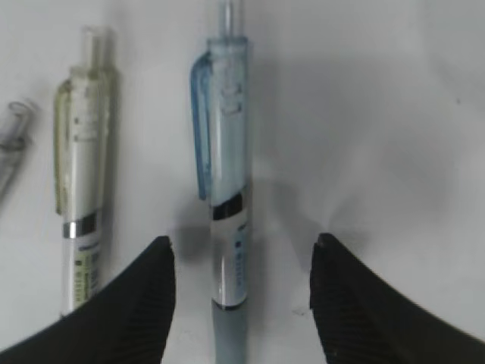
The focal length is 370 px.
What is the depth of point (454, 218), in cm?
11.9
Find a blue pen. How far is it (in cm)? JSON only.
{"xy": [220, 72], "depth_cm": 10.0}
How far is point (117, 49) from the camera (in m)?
0.104
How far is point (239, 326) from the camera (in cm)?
12.7
